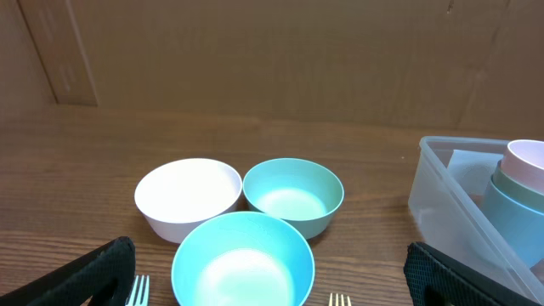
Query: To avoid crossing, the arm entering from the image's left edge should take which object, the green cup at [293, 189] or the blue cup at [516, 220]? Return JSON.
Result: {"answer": "the green cup"}
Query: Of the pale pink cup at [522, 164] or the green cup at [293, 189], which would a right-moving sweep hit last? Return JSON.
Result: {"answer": "the pale pink cup"}
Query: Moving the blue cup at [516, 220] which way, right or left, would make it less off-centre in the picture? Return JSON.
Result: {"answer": "left"}
